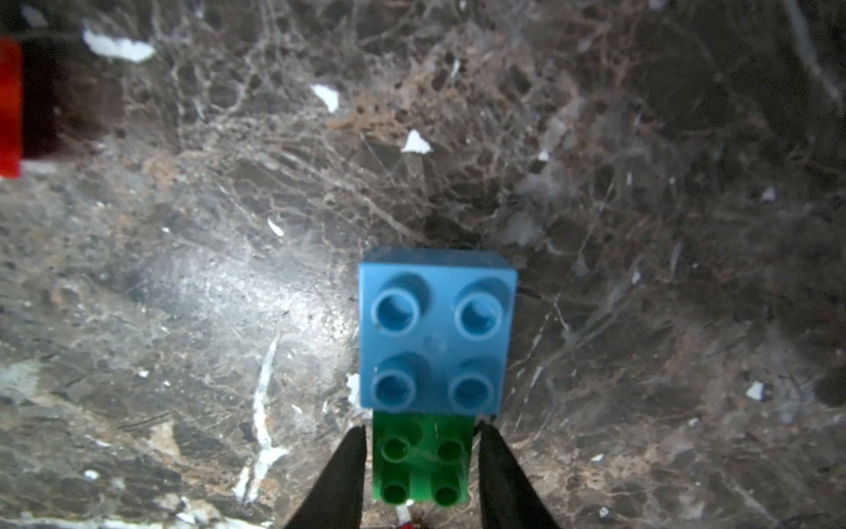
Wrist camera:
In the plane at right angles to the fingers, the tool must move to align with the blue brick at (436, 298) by zero centimetres right and six centimetres up.
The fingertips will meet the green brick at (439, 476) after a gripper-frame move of one centimetre right, zero centimetres down and one centimetre back.
